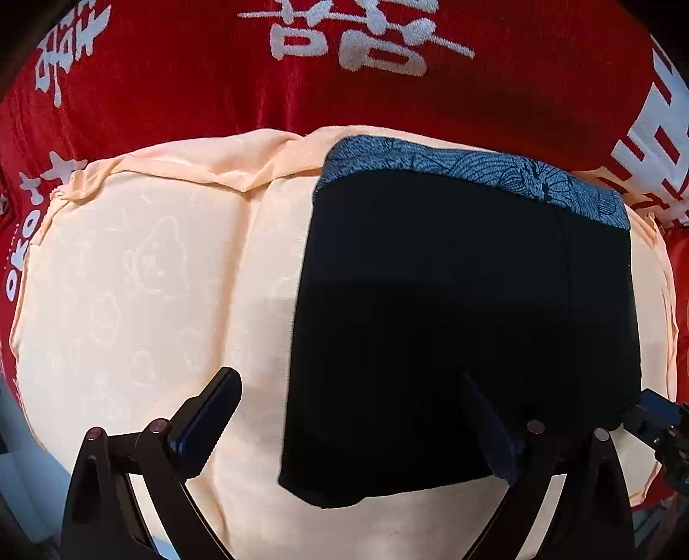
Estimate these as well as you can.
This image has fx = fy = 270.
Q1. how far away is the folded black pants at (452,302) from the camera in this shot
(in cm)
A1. I'd estimate 12.0 cm.

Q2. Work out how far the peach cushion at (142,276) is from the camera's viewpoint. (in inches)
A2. It's about 7.6 in away.

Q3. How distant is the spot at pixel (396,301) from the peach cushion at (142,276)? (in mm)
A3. Looks like 227 mm.

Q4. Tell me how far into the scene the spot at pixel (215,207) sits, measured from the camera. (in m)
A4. 0.211 m or so.

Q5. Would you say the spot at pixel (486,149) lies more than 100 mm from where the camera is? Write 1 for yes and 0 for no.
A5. 1

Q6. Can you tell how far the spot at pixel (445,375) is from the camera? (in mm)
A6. About 112 mm from the camera.

